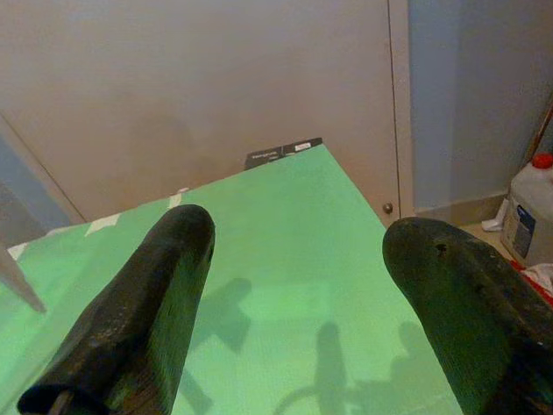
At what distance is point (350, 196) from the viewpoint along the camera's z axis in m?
0.437

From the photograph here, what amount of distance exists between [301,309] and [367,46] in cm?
64.4

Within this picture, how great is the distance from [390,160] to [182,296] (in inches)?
35.94

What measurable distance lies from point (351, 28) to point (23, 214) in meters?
0.986

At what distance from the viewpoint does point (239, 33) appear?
2.438 feet

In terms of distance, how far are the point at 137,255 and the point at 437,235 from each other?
67 mm

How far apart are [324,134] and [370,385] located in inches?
27.42

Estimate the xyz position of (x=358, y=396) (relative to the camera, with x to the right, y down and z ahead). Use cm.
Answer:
(5.9, 13.7, 25.8)

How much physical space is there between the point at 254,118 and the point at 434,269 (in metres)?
0.813

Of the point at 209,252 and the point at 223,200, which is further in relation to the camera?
the point at 223,200

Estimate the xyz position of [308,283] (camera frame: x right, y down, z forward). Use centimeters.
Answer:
(3.1, 7.5, 34.9)

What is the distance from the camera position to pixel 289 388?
0.904 ft

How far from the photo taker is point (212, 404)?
0.280m

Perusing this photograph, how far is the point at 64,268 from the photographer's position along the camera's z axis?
485 mm

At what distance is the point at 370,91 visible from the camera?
0.820 m

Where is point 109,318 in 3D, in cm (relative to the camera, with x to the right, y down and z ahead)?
(-2.8, 1.8, 5.8)

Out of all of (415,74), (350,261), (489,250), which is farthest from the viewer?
(415,74)

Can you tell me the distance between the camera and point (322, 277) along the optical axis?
0.350 m

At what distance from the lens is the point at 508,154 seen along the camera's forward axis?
2.976 feet

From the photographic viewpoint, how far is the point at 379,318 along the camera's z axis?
0.299 metres

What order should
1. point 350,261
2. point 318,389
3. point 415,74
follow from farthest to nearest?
1. point 415,74
2. point 350,261
3. point 318,389

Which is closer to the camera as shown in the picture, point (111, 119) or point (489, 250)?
point (489, 250)

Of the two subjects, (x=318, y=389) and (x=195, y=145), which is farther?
(x=195, y=145)
